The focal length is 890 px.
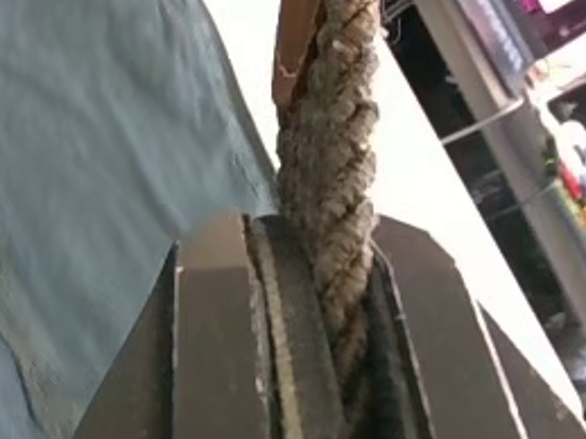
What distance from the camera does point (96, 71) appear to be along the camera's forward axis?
271mm

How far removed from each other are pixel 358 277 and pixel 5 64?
0.611 ft

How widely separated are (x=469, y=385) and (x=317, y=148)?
24 mm

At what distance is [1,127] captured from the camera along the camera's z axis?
0.220 metres

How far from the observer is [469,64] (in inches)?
50.01

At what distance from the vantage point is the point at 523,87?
134.5cm

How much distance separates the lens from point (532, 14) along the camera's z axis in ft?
4.628

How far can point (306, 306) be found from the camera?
0.233 feet

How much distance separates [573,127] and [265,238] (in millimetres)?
1460

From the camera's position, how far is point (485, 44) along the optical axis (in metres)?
1.270

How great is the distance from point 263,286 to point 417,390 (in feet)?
0.053

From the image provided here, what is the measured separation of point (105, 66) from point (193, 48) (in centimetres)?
5.2

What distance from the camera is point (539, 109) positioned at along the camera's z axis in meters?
1.379

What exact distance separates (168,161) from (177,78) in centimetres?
3.7

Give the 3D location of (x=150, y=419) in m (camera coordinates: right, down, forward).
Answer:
(-0.010, 0.014, 0.062)

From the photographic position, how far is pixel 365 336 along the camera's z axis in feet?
0.229

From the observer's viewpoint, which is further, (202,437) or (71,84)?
(71,84)

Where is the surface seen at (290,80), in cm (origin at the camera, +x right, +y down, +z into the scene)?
(0.0, -1.3, 8.5)

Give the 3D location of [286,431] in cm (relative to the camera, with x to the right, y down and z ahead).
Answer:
(-0.1, 1.5, 6.2)
